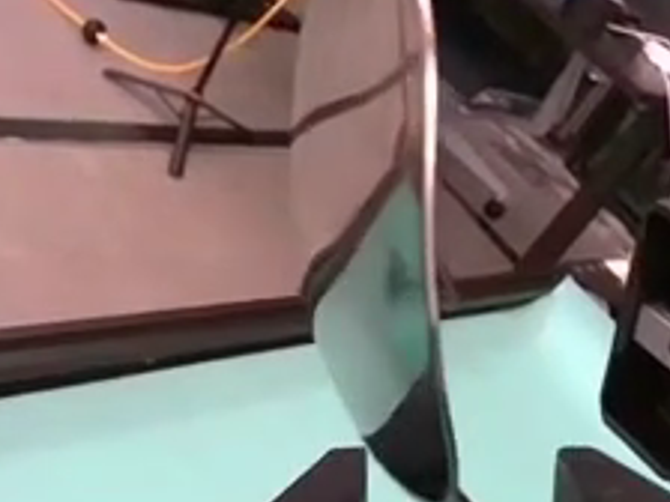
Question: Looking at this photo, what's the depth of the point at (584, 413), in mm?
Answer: 591mm

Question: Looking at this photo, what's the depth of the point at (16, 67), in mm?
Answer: 2474mm

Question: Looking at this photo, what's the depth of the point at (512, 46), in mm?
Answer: 3042mm

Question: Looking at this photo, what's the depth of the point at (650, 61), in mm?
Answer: 2106mm

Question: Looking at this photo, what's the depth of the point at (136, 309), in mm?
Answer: 1986mm

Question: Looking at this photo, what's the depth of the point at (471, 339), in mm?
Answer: 590mm

